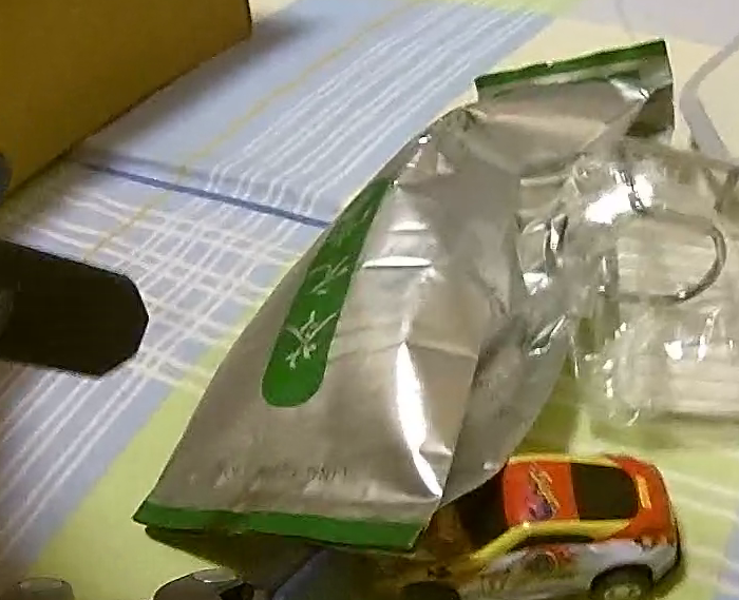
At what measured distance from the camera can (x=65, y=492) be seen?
0.634 ft

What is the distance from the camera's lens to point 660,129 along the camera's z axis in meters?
0.228

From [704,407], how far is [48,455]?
17.2 centimetres

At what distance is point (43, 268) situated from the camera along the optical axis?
12.3 centimetres

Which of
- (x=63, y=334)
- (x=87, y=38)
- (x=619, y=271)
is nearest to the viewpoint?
(x=63, y=334)

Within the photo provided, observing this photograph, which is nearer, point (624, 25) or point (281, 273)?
point (281, 273)

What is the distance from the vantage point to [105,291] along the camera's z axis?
13.2 cm

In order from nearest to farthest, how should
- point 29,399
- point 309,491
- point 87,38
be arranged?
point 309,491
point 29,399
point 87,38

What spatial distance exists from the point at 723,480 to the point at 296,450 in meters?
0.095

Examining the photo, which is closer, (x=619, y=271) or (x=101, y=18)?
(x=619, y=271)

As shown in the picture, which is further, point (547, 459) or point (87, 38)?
point (87, 38)

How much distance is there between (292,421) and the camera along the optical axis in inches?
6.39

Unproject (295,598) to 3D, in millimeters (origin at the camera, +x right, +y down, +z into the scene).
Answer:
(-12, 42, 107)

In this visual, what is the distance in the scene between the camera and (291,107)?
320mm

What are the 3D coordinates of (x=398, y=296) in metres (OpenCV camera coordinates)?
(0.006, -0.001, 0.169)

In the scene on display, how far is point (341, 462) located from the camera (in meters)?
0.149

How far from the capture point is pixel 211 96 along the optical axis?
341mm

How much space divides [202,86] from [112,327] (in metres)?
0.241

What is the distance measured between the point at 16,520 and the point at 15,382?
0.053 m

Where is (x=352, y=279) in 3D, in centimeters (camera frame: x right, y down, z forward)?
(-0.4, -0.4, 17.8)

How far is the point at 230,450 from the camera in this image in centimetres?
16.8

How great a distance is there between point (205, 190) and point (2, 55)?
0.350ft

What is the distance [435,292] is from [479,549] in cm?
5.5
